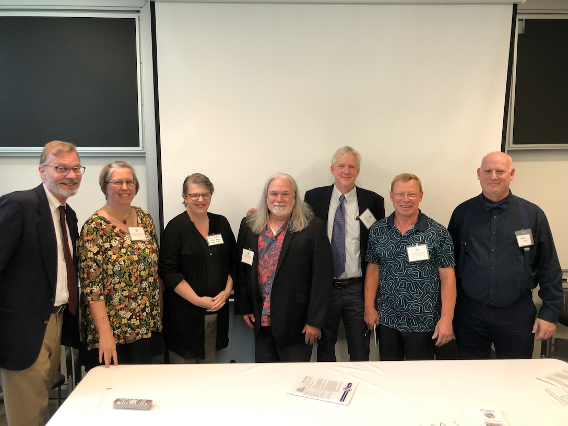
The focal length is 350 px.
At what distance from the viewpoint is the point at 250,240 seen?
2.16 metres

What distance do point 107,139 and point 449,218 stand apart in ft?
9.10

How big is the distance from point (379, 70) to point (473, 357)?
6.95 ft

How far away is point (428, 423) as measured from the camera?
1263 millimetres

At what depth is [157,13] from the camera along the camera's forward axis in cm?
252

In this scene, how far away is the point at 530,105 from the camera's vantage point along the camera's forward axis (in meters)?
2.81

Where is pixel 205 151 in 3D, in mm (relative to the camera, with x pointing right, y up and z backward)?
(-591, 465, -2639)

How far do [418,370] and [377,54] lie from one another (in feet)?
7.09

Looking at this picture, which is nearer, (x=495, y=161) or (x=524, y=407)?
(x=524, y=407)

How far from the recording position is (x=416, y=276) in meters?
2.06

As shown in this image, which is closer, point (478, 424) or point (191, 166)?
point (478, 424)

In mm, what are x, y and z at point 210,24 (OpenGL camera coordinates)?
(-537, 1372, -2533)

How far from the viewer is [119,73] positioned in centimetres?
267

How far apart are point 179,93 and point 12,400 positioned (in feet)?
6.79

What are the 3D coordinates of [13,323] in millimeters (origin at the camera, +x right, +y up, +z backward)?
(-1267, -520, -1634)

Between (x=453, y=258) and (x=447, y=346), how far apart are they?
97 cm

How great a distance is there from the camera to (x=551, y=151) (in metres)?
2.90

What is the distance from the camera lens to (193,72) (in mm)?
2564

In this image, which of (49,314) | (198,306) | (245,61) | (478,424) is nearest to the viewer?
(478,424)

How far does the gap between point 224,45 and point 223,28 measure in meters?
0.12

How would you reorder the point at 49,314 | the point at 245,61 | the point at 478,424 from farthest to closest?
the point at 245,61 > the point at 49,314 > the point at 478,424

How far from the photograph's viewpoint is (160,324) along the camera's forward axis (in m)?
2.05

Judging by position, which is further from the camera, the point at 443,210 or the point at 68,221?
the point at 443,210
